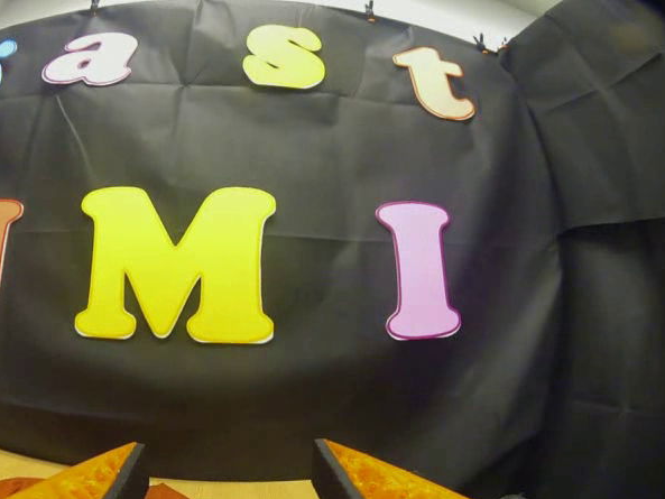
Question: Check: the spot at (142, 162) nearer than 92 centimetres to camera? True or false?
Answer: True

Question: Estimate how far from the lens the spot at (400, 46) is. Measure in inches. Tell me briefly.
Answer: Along the camera's viewing axis, the spot at (400, 46) is 40.7 inches out.

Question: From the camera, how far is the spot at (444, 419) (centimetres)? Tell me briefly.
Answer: The z-distance from the camera to the spot at (444, 419) is 69.2 centimetres.

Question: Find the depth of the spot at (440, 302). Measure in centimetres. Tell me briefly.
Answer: From the viewpoint of this photo, the spot at (440, 302) is 73.9 centimetres away.

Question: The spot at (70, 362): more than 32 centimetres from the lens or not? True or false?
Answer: True

